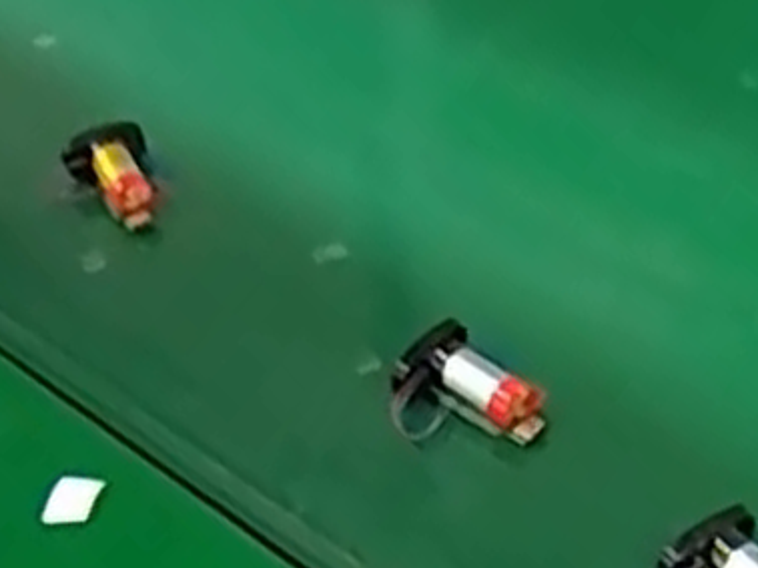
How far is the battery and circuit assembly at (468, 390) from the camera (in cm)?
51.5
